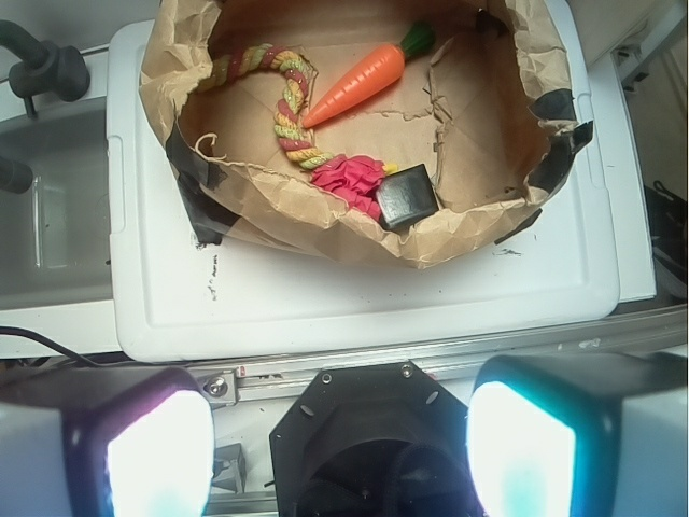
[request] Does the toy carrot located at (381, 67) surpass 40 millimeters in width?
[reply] no
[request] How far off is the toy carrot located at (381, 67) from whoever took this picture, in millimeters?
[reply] about 270 millimeters
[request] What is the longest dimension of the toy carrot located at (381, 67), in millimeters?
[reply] about 128 millimeters
